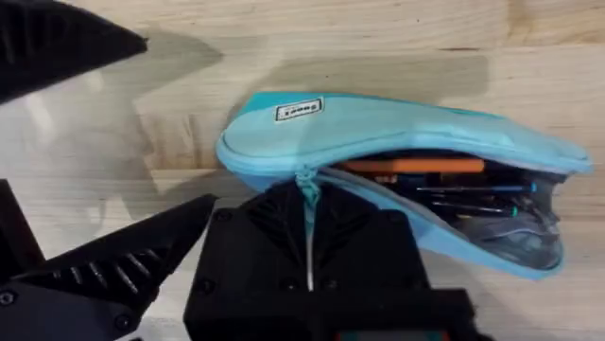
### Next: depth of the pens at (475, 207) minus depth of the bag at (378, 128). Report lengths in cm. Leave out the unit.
4.3

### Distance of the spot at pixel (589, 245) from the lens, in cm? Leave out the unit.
27.9

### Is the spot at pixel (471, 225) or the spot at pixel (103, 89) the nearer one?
spot at pixel (471, 225)

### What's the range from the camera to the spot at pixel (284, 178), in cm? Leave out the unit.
19.4

